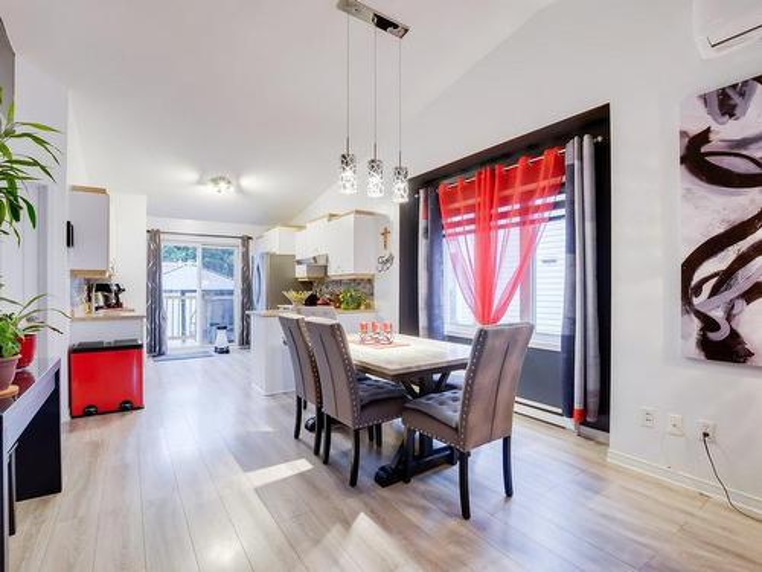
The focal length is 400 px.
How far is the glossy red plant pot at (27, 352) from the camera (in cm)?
183.9
